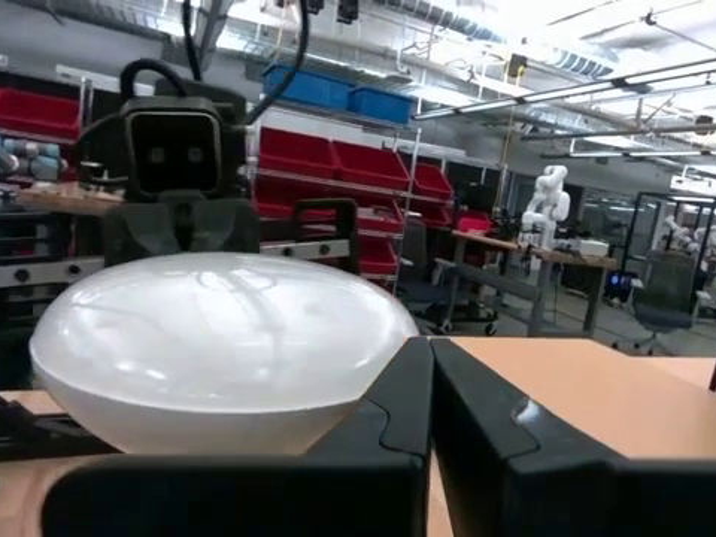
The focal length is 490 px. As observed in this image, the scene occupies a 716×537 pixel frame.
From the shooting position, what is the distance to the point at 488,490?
63 mm

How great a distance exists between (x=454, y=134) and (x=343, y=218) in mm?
5317

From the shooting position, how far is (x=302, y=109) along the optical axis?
3577mm

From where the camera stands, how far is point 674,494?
0.109ft

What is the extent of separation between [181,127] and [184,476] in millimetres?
244

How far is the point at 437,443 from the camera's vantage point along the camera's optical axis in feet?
0.288

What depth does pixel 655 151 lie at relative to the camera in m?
5.210

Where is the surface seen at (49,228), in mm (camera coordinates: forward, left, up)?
(242, 150, 19)

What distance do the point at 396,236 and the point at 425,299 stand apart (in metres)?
0.643

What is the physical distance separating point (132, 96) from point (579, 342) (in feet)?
4.375

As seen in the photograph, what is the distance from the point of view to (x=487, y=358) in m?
1.087

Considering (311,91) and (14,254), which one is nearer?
(14,254)

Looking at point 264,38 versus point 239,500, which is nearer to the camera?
point 239,500

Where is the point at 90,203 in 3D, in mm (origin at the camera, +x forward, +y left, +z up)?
(2102, 1139, 276)

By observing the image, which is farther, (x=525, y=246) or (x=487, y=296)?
(x=487, y=296)

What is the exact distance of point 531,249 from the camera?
3.299m

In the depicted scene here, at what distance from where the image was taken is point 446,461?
0.084 metres
